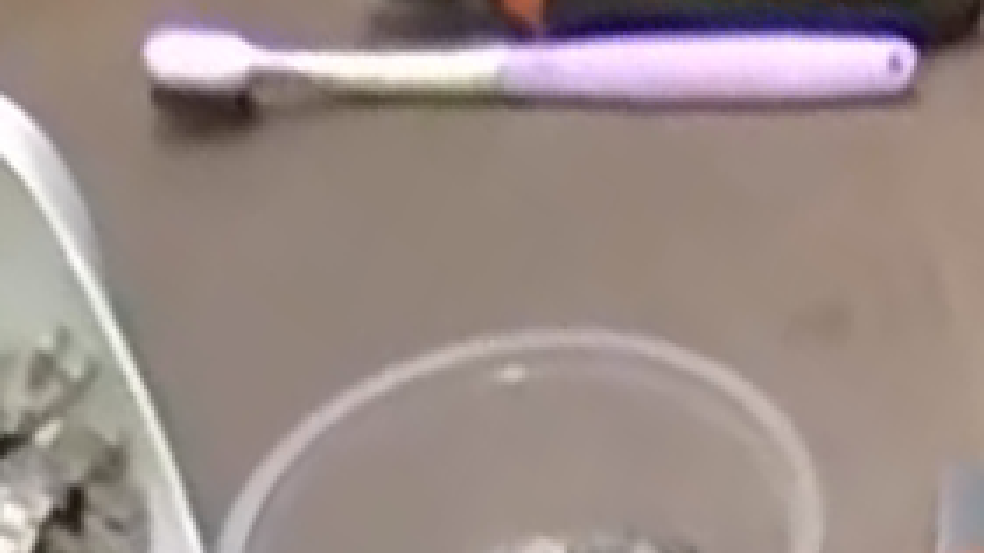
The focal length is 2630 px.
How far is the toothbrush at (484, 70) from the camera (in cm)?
64.1
